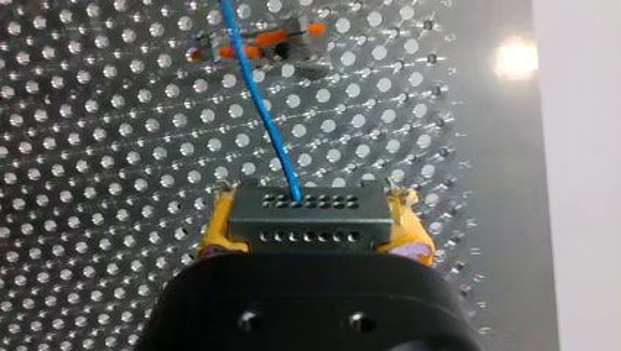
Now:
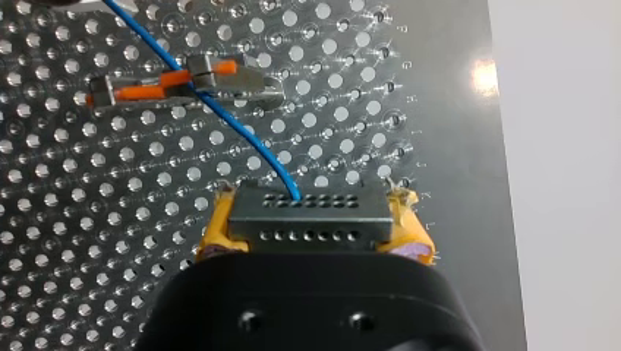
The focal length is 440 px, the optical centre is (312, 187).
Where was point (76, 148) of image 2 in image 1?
[135, 113]
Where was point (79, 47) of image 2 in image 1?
[140, 17]
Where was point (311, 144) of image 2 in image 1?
[354, 113]
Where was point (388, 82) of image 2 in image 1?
[431, 54]
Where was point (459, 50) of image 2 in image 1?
[501, 24]
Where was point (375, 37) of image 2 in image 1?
[419, 10]
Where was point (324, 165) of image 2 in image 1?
[366, 134]
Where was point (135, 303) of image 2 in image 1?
[185, 260]
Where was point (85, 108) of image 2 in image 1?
[144, 75]
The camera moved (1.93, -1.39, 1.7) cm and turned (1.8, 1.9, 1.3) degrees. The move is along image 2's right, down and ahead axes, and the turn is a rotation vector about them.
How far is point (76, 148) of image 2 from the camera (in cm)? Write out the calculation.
In image 1: (135, 113)
Lens distortion: small
With the camera's turn undone = (135, 113) rotated by (-1.8, -1.9, -1.3) degrees = (117, 130)
Shift in x = 117 - 76 = 41 px
Pixels from centre = 117 - 312 = -195 px
Depth = (focal length * move right - pixels from centre * move ahead) / shift = (440 * 1.93 - (-195) * 1.7) / 41 = (849.2 - (-331.5)) / 41 = 1180.7 / 41 = 28.8 cm
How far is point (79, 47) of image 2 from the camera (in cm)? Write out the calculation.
In image 1: (140, 17)
Lens distortion: small
With the camera's turn undone = (140, 17) rotated by (-1.8, -1.9, -1.3) degrees = (121, 35)
Shift in x = 121 - 79 = 42 px
Pixels from centre = 121 - 312 = -191 px
Depth = (focal length * move right - pixels from centre * move ahead) / shift = (440 * 1.93 - (-191) * 1.7) / 42 = (849.2 - (-324.7)) / 42 = 1173.9 / 42 = 28.0 cm
